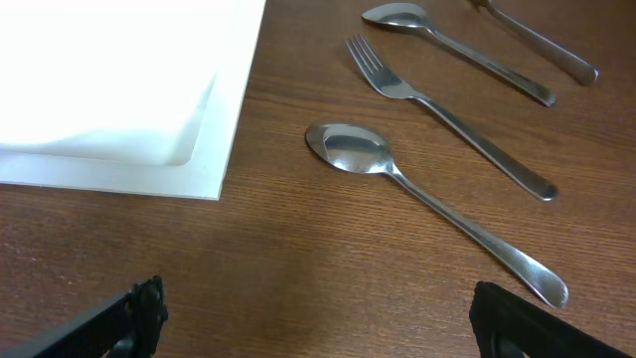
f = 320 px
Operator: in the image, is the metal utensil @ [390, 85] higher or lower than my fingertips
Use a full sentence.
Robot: The metal utensil @ [390, 85] is higher in the image.
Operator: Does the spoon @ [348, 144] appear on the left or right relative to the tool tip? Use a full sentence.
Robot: To reach the spoon @ [348, 144], the hand has to go right.
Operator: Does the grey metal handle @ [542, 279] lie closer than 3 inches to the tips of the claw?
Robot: No.
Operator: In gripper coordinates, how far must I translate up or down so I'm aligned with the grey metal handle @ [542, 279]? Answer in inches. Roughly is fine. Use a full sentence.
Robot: For the arm to point straight at the grey metal handle @ [542, 279], its up/down shift in gripper coordinates is 3 inches down.
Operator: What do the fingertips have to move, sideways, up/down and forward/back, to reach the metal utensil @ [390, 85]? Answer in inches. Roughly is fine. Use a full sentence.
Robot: The arm brings its fingertips to the metal utensil @ [390, 85] by translating the gripper 2 inches right, 1 inch up and 8 inches forward.
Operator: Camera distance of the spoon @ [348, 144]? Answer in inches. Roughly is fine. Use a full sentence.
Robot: The camera is separated from the spoon @ [348, 144] by 9 inches.
